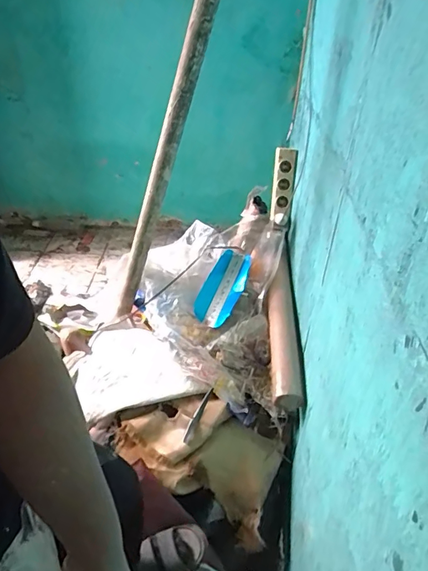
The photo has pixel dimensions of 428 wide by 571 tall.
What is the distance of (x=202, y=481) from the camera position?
3.545 feet

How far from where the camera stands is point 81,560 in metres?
0.393

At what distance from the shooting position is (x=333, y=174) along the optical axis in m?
0.890

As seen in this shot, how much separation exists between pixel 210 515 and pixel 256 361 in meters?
0.395

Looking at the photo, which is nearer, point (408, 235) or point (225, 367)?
point (408, 235)

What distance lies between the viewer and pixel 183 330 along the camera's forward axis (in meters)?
1.216

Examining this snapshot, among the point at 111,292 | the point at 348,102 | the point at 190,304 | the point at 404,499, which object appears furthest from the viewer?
the point at 111,292

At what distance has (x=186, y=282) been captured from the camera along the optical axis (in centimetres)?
128.7

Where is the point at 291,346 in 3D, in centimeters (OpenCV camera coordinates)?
(19.8, 15.6, 112.0)

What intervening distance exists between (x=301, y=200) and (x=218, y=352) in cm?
47.2

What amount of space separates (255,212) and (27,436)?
102.9cm

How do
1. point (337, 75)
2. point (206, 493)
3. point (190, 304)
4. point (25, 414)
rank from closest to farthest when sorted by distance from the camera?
point (25, 414)
point (337, 75)
point (206, 493)
point (190, 304)

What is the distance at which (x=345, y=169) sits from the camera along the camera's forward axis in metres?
0.840

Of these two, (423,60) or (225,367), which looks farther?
(225,367)

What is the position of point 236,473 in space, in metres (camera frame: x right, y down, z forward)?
(0.056, 0.462, 1.081)

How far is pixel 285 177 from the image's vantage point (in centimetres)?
140.1

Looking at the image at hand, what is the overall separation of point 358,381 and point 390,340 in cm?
14.3

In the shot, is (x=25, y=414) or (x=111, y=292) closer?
(x=25, y=414)

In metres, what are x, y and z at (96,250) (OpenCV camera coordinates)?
(-0.617, -0.181, 2.348)

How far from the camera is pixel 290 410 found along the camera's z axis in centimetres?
105.1

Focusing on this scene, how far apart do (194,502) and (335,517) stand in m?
0.468

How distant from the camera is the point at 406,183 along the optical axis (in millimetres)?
512

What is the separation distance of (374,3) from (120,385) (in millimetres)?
1024
